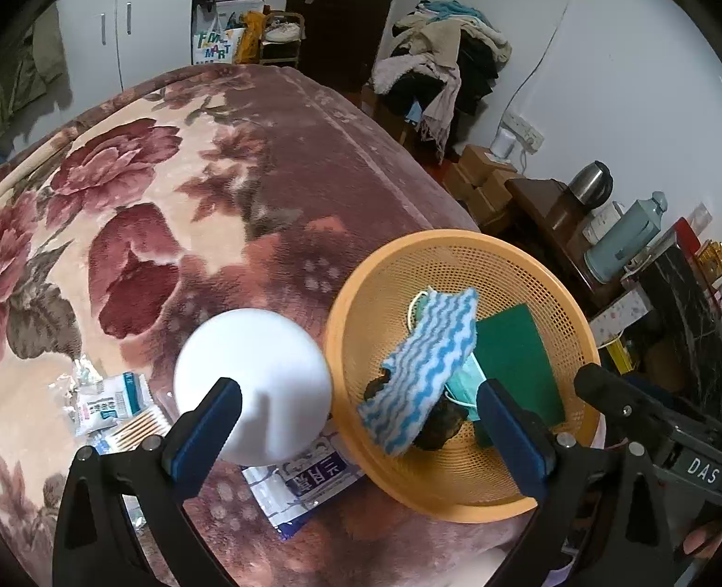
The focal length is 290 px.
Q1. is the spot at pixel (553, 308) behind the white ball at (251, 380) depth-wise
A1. yes

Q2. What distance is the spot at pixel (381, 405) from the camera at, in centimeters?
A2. approx. 22.9 centimeters

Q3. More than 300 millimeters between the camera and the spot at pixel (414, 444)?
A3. no

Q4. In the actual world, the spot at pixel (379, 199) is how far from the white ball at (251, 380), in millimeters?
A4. approx. 355 millimeters

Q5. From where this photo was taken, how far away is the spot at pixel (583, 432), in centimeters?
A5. approx. 18.7 centimeters

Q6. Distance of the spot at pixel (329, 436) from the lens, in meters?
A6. approx. 0.251 meters

